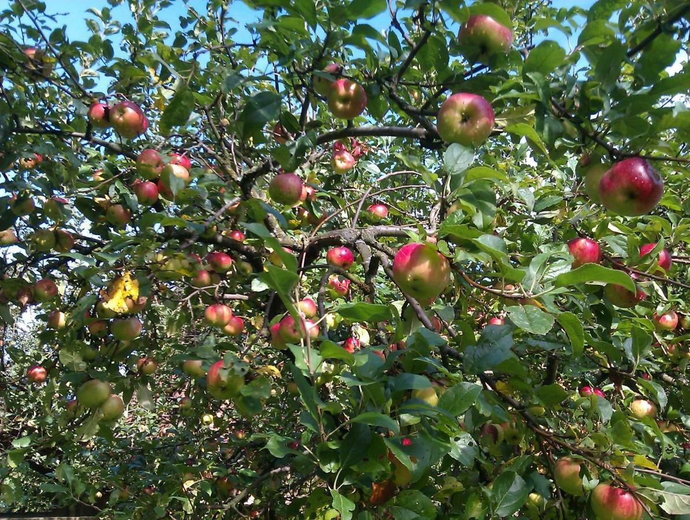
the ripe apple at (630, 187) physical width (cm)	7.0
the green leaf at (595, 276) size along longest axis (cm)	7.7
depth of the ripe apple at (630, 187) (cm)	71.9
